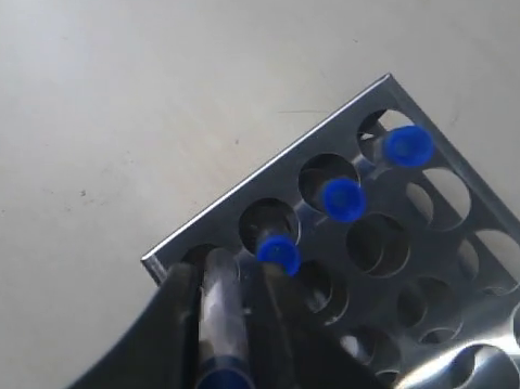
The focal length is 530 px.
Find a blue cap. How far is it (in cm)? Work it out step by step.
Pixel: (408, 145)
Edge pixels: (408, 126), (408, 167)
Size in pixels = 167 − 126 = 41 px
Real size ≈ 1.1 cm
Depth = focal length × real size ÷ size in pixels = 530 × 1.1 ÷ 41 = 14.2 cm
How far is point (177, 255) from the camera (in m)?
0.18
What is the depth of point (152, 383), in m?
0.07
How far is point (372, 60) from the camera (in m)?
0.27
